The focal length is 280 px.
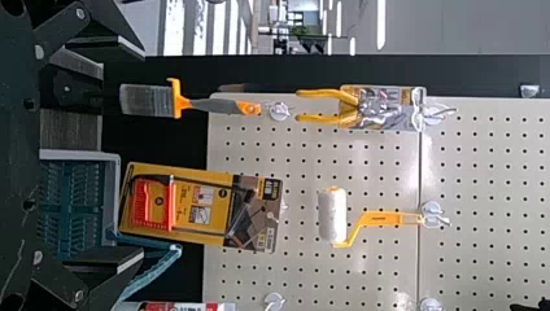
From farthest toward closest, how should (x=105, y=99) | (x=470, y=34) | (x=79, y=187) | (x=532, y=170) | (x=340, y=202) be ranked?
(x=470, y=34) → (x=105, y=99) → (x=532, y=170) → (x=79, y=187) → (x=340, y=202)

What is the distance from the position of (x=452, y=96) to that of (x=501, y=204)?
21.9 centimetres

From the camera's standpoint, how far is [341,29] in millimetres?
5102

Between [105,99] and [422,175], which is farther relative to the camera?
[105,99]

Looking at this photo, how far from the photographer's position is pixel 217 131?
21.15 inches

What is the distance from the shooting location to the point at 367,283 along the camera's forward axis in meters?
0.514

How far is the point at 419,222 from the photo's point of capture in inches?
16.88

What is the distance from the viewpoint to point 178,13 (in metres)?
2.564

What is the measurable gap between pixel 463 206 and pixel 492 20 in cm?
398.1

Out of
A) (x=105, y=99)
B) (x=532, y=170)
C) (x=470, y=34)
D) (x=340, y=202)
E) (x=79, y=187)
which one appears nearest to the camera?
(x=340, y=202)

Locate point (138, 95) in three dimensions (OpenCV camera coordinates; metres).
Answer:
(-0.223, -0.097, 0.455)

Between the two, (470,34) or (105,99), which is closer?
(105,99)

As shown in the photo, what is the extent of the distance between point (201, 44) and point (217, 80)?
274.0 centimetres

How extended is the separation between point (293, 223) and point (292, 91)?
26.3 cm

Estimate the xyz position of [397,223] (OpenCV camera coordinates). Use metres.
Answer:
(0.190, 0.107, 0.434)

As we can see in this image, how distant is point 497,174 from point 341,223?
0.325 m

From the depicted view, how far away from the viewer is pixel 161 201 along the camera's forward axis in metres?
0.469

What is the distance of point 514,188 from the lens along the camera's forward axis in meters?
0.504

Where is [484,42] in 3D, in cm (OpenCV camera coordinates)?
(249.7, -134.6, 331.7)

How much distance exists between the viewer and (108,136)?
0.594 meters

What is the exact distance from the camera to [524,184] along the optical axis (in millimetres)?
503

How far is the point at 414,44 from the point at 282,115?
4.131m

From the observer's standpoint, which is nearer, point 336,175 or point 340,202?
point 340,202
